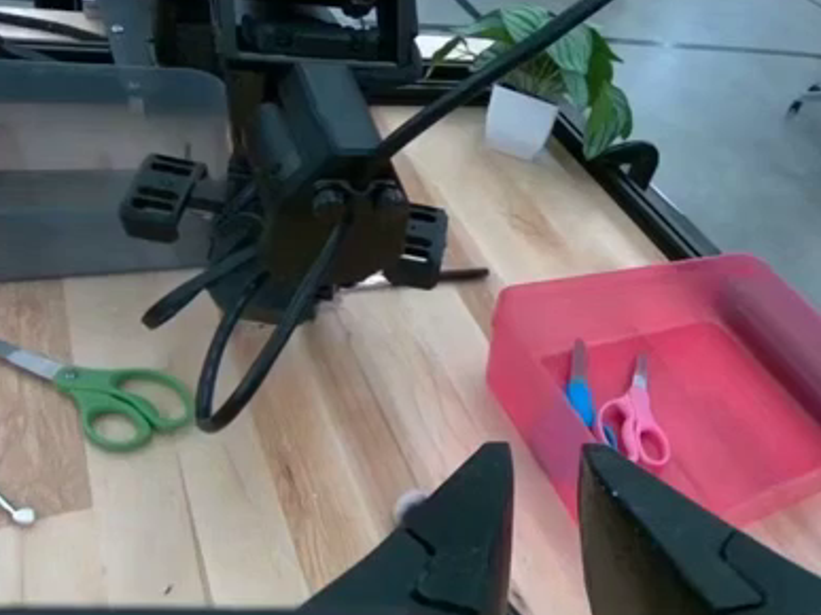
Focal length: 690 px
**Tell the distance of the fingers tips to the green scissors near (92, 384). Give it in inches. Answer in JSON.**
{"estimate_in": 14.3}

